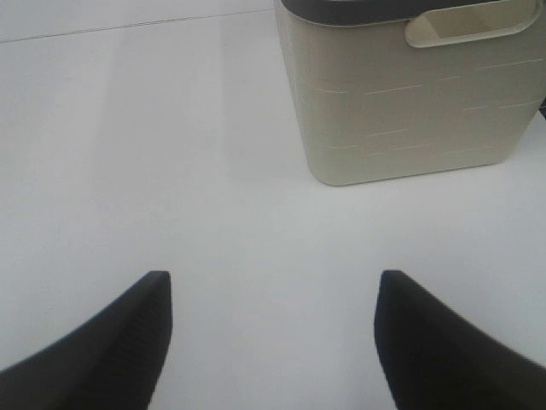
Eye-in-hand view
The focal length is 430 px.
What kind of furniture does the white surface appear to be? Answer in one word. Table
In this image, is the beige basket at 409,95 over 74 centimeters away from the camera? no
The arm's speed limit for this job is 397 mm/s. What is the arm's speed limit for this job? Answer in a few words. 397 mm/s
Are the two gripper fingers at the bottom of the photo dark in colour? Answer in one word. Yes
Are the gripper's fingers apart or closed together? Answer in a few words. Apart, with a gap between
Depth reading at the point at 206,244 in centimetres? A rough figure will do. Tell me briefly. Around 42 centimeters.
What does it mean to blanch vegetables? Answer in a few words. Boil briefly, then cool quickly
